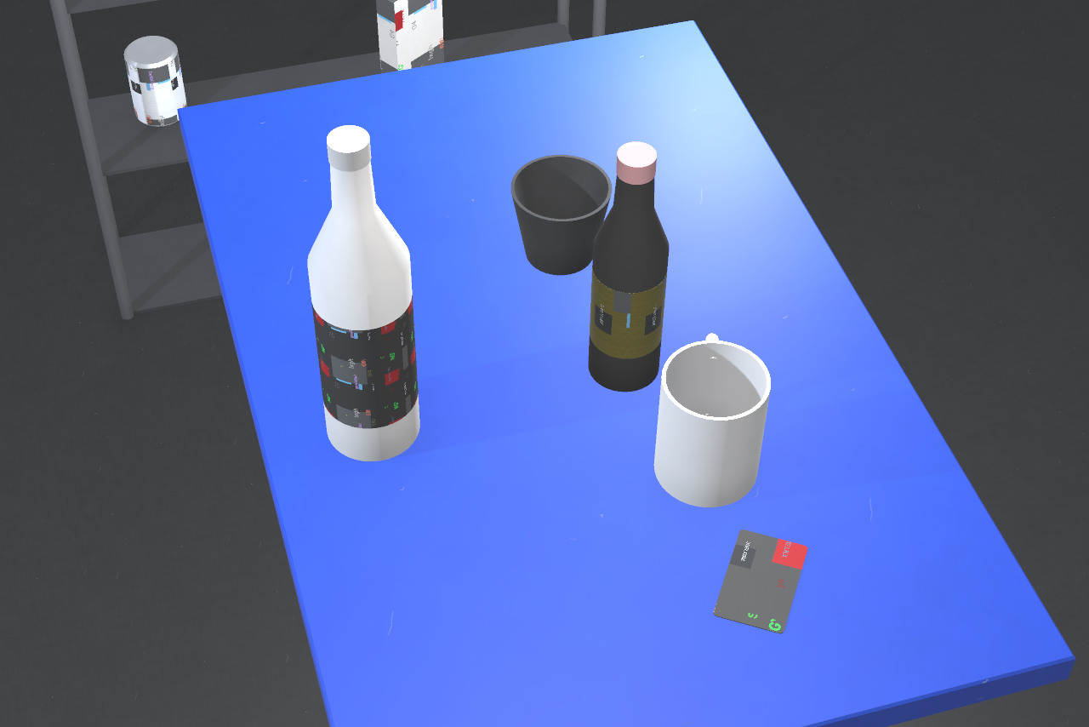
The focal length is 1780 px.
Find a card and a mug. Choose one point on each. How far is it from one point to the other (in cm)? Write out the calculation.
Card: at (761, 581), depth ≈ 134.9 cm
Mug: at (709, 444), depth ≈ 134.5 cm
Gap in the image plane ≈ 11.1 cm
Depth gap = 134.9 − 134.5 = 0.4 cm
Distance = √(gap in the image plane² + depth gap²) = √(11.1² + 0.4²) = 11.1 cm
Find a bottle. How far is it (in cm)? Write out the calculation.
Position in the image: (629, 278)
Edge pixels: (592, 264), (667, 268)
Size in the image = √((667 − 592)² + (268 − 264)²) = 75 px
Physical size ≈ 5.9 cm
Depth = focal length × physical size ÷ size in the image = 1780 × 5.9 ÷ 75 = 140.0 cm
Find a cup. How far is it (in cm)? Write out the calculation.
Position in the image: (560, 198)
Edge pixels: (561, 155), (561, 274)
Size in the image = 274 − 155 = 119 px
Physical size ≈ 10.6 cm
Depth = focal length × physical size ÷ size in the image = 1780 × 10.6 ÷ 119 = 158.6 cm
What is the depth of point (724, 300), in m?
1.560
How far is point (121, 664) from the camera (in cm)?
224.5
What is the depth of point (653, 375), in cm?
148.8
